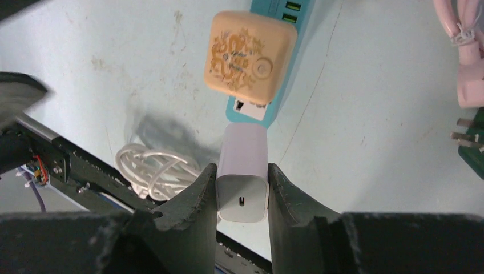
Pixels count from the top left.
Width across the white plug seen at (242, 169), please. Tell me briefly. My estimate is 25 millimeters.
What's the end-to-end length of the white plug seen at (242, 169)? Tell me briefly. It comes to about 56 millimeters.
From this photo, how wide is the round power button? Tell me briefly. Around 14 millimeters across.
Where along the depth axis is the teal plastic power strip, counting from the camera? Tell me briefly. 205 millimeters, roughly.
